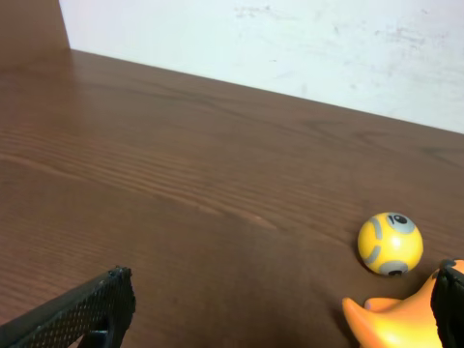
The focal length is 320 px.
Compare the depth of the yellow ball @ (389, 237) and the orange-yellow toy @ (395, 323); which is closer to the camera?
The orange-yellow toy is closer.
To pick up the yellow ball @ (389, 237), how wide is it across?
Probably around 0.056 m.
